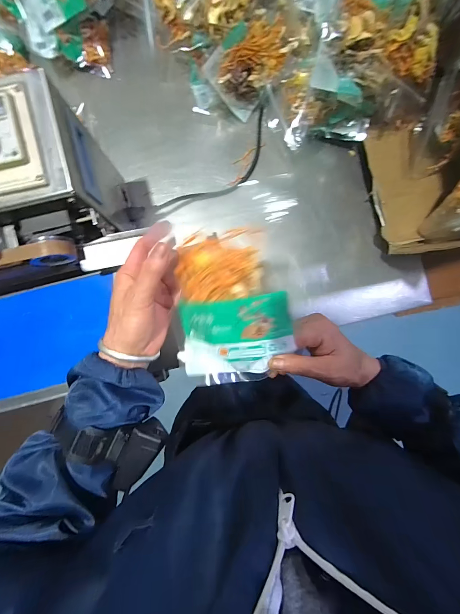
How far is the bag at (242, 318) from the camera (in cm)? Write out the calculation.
Endpoints: (235, 230), (235, 382)
True size ≈ 15.2 cm
Size in pixels = 382 − 230 = 152 px
Focal length ≈ 290 px
Distance from the camera = focal length × true size ÷ size in pixels = 290 × 15.2 ÷ 152 = 29.0 cm
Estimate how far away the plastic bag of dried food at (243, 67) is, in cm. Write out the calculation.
Endpoints: (283, 16), (221, 99)
True size ≈ 17.7 cm
Size in pixels = √((283 − 221)² + (99 − 16)²) = 104 px
Distance from the camera = focal length × true size ÷ size in pixels = 290 × 17.7 ÷ 104 = 49.4 cm
